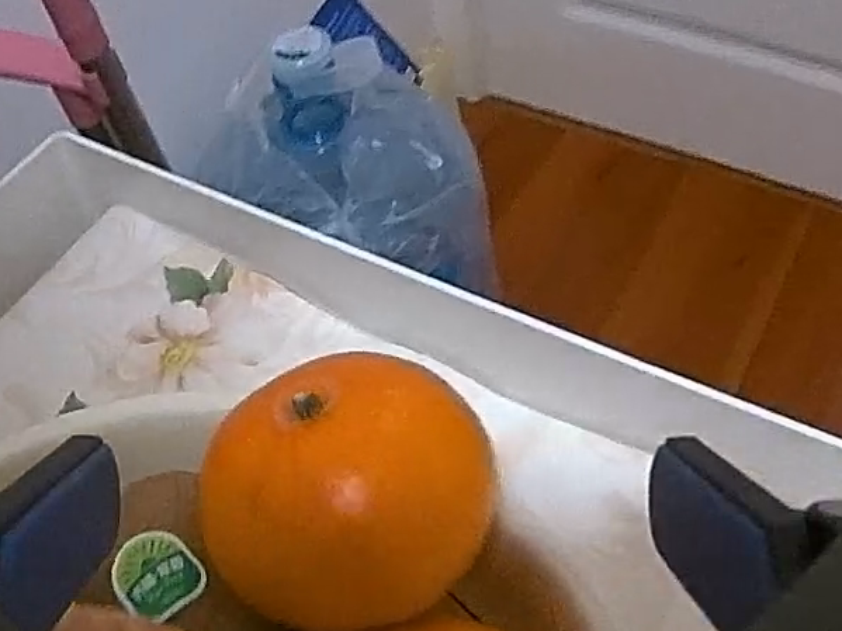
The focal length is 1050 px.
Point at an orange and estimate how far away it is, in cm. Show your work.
Pixel: (350, 481)
Endpoints: (200, 527), (492, 459)
Size in the image = √((492 - 200)² + (527 - 459)²) = 300 px
Real size ≈ 5.5 cm
Distance from the camera = focal length × real size / size in the image = 1050 × 5.5 / 300 = 19.2 cm
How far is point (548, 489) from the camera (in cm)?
24.6
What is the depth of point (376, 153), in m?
0.888
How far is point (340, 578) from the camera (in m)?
0.173
